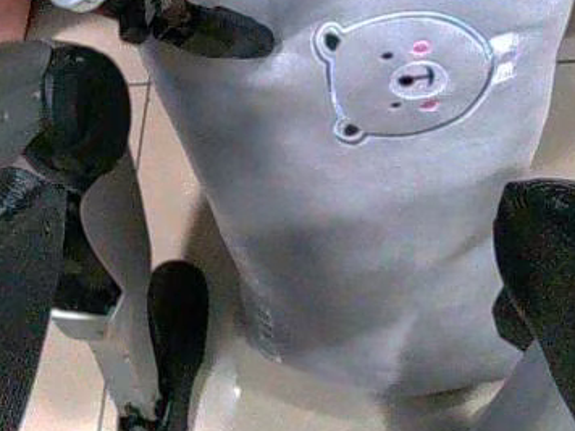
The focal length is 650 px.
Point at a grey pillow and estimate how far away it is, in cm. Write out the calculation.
Position in the image: (356, 152)
Edges: (148, 47), (540, 129)
Span in pixels = sqrt((540 - 148)^2 + (129 - 47)^2) = 400 px
Real span ≈ 22.6 cm
Depth = focal length * real span / span in pixels = 650 * 22.6 / 400 = 36.7 cm
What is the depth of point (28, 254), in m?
0.083
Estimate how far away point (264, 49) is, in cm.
33.2
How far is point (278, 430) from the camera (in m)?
0.603
